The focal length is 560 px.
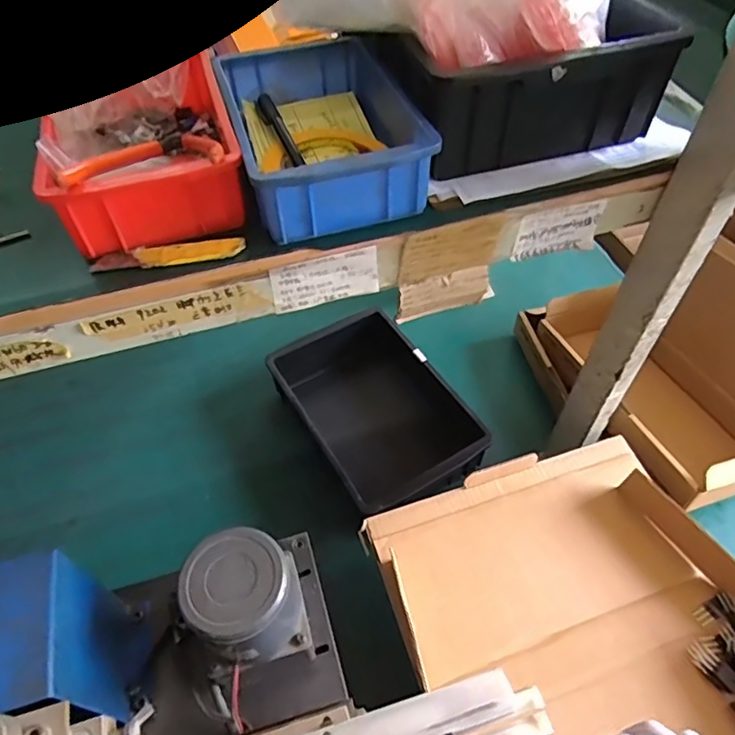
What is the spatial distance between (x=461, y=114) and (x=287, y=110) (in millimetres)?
176

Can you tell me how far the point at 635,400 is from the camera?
0.87 m

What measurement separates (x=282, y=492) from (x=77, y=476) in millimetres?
305

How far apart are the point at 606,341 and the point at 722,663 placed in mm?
321

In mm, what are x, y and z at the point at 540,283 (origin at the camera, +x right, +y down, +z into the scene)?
(305, -148, 983)

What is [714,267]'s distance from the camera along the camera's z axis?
74.4 centimetres

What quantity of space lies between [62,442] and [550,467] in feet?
2.30

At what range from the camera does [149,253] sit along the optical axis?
39.7 centimetres

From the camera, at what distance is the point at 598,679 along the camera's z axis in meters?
0.53

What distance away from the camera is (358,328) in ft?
2.75

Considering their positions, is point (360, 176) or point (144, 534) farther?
point (144, 534)

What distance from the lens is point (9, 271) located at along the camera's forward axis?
1.370 feet

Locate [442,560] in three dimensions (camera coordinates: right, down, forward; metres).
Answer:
(0.080, 0.206, 0.595)

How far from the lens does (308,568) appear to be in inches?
20.27

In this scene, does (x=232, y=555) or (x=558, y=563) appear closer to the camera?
(x=232, y=555)

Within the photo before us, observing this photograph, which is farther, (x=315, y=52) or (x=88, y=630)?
(x=315, y=52)

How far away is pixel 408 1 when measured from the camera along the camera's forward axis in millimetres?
381

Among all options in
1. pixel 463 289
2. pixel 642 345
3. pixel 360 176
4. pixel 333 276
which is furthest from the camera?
pixel 642 345

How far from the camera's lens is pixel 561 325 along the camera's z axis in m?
0.83

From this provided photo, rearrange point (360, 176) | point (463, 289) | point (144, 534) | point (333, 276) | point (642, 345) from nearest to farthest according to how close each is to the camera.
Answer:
point (360, 176), point (333, 276), point (463, 289), point (642, 345), point (144, 534)

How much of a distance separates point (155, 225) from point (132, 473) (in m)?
0.53

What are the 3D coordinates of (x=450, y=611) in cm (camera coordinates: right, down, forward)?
(8.4, 24.9, 56.9)

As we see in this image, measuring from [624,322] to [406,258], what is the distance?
25.7 centimetres
